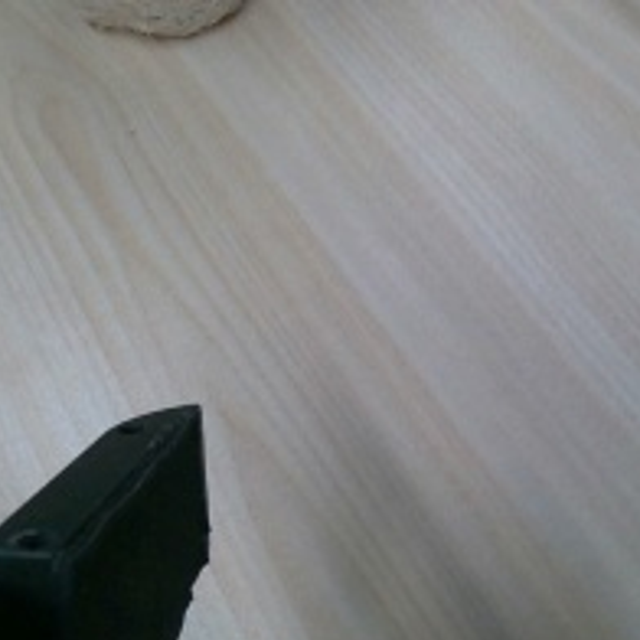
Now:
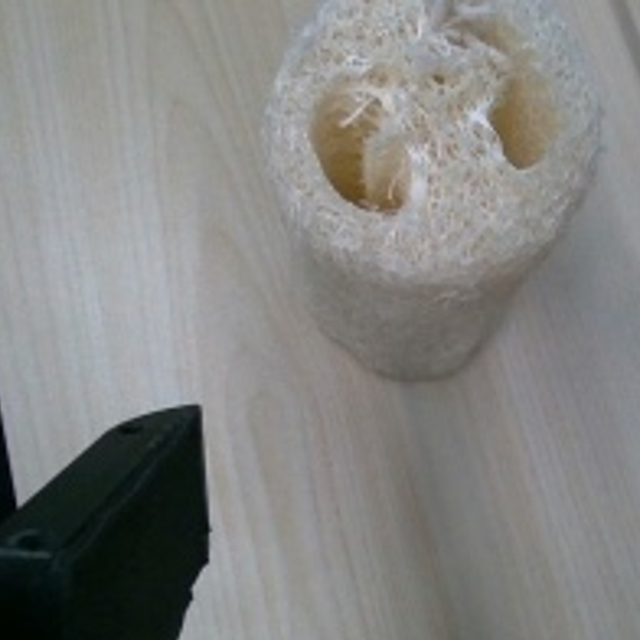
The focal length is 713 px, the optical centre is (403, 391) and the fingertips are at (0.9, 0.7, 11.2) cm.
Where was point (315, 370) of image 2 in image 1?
[98, 64]
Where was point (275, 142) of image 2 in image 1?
out of view
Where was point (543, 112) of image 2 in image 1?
out of view
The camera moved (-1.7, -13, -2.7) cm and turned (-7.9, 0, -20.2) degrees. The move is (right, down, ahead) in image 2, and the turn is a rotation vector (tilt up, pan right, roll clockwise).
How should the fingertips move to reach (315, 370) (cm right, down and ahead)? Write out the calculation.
Same point in image 1: (98, 64)
Lens distortion: small
With the camera's turn undone = (98, 64) rotated by (7.9, 0, 20.2) degrees = (233, -159)
Shift in y = -159 - 370 = -529 px
Pixels from centre = -159 - 391 = -550 px
Depth = (focal length * move down - pixels from centre * move ahead) / shift = (713 * (-13) - (-550) * (-2.7)) / (-529) = (-9269 - 1485) / (-529) = -10754 / (-529) = 20.3 cm
Right of the camera = (x - centre x) * depth / focal length = (315 - 403) * 20.3 / 713 = -2.5 cm
Down from the camera = (y - centre y) * depth / focal length = (370 - 391) * 20.3 / 713 = -0.6 cm
Offset = (right, down, depth) - fingertips = (-2.5, -0.6, 20.3) - (0.9, 0.7, 11.2) = (-3.4, -1.3, 9.1) cm
Would the fingertips close on that exact spot? no
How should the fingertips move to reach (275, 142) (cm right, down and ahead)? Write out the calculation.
Same point in image 1: out of view, so can't triangulate
Estimated depth ≈ 12.8 cm
Right of the camera = (x - centre x) * depth / focal length = (275 - 403) * 12.8 / 713 = -2.3 cm
Down from the camera = (y - centre y) * depth / focal length = (142 - 391) * 12.8 / 713 = -4.5 cm
Offset = (right, down, depth) - fingertips = (-2.3, -4.5, 12.8) - (0.9, 0.7, 11.2) = (-3.2, -5.2, 1.6) cm
Would the fingertips close on that exact spot? no
